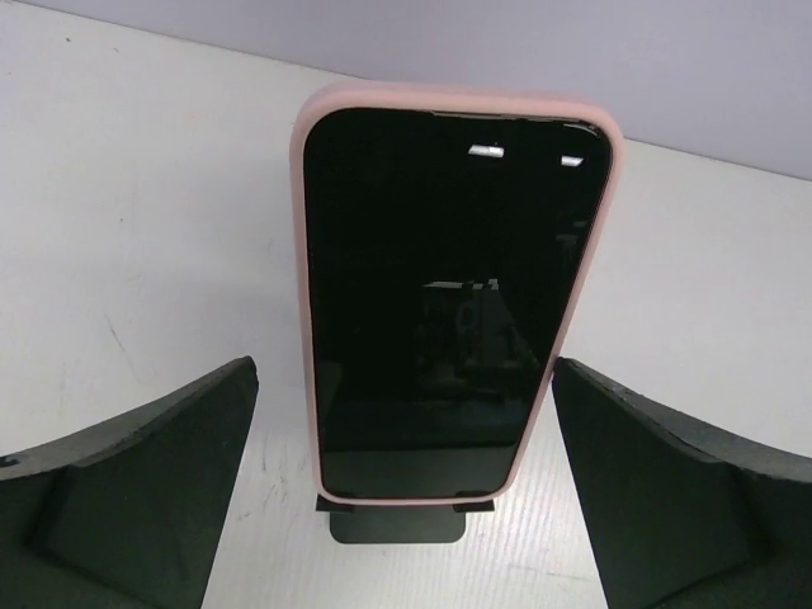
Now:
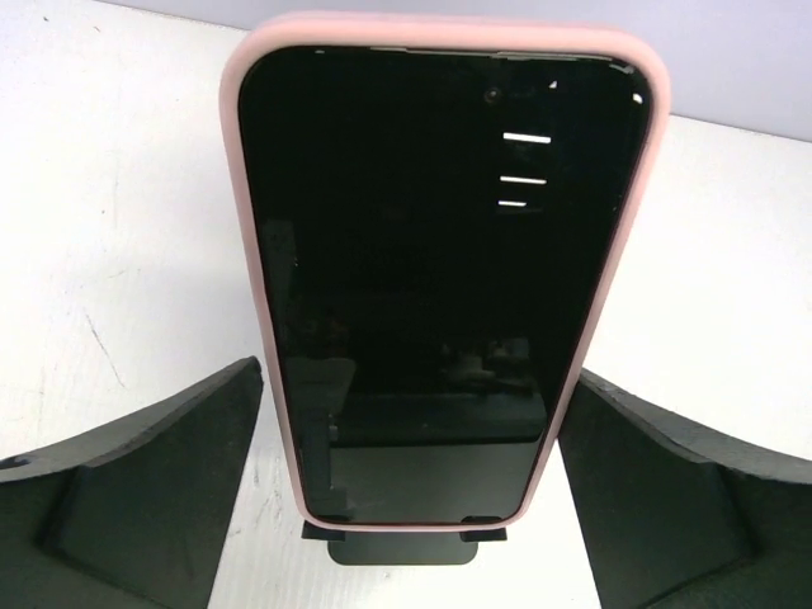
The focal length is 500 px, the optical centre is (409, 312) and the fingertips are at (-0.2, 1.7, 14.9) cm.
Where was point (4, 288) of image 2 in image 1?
[26, 289]
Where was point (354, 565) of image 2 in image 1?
[354, 543]
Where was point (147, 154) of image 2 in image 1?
[163, 167]
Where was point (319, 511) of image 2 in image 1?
[332, 487]
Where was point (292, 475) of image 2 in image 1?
[312, 451]
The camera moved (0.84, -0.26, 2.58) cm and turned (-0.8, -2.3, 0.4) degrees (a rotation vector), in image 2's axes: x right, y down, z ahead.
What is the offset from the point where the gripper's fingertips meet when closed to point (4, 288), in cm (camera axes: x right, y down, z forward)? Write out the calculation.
Match in image 1: (26, 289)
Lens distortion: small
Corrected for the turn = (26, 289) rotated by (0.8, 2.3, -0.4) degrees = (56, 285)
Shift in x = 56 − 4 = 52 px
Pixels from centre = 56 − 409 = -353 px
Depth = (focal length × move right − pixels from centre × move ahead) ÷ shift = (500 × 0.84 − (-353) × 2.58) ÷ 52 = (420 − (-910.74)) ÷ 52 = 1330.74 ÷ 52 = 25.6 cm
Right of the camera ≈ -21.1 cm
Down from the camera ≈ -1.2 cm
Offset = (right, down, depth) − fingertips = (-21.1, -1.2, 25.6) − (-0.2, 1.7, 14.9) = (-20.9, -2.9, 10.7) cm
Is that point where the fingertips would close? no
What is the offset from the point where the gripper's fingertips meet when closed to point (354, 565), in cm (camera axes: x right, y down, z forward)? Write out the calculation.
Match in image 1: (354, 543)
Lens distortion: small
Corrected for the turn = (354, 543) rotated by (0.8, 2.3, -0.4) degrees = (376, 534)
Shift in y = 534 − 565 = -31 px
Pixels from centre = 534 − 312 = 222 px
Depth = (focal length × move down − pixels from centre × move ahead) ÷ shift = (500 × (-0.26) − 222 × 2.58) ÷ (-31) = (-130 − 572.76) ÷ (-31) = -702.76 ÷ (-31) = 22.7 cm
Right of the camera = (x − centre x) × depth ÷ focal length = (354 − 409) × 22.7 ÷ 500 = -2.5 cm
Down from the camera = (y − centre y) × depth ÷ focal length = (565 − 312) × 22.7 ÷ 500 = 11.5 cm
Offset = (right, down, depth) − fingertips = (-2.5, 11.5, 22.7) − (-0.2, 1.7, 14.9) = (-2.3, 9.8, 7.8) cm
Is that point where the fingertips would close? no
